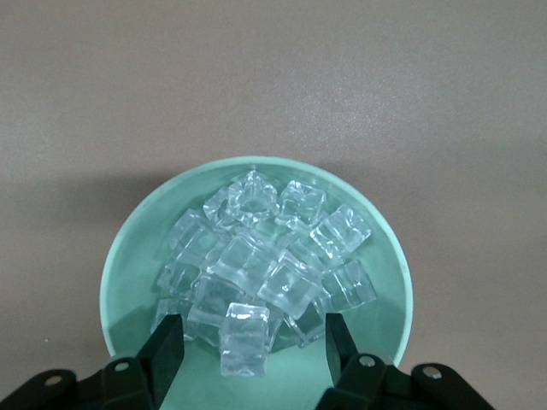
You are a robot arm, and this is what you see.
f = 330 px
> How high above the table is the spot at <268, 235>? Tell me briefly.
Its height is 0.029 metres.
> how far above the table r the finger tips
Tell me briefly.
The drop is 0.033 metres.
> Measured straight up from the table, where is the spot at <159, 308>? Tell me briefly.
It's 0.027 metres up.
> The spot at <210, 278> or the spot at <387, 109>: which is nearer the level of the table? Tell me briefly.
It's the spot at <387, 109>.
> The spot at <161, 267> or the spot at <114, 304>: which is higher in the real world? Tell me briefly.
The spot at <114, 304> is higher.
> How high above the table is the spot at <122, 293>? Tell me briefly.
Its height is 0.043 metres.
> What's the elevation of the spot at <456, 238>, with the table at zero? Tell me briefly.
It's 0.000 metres up.
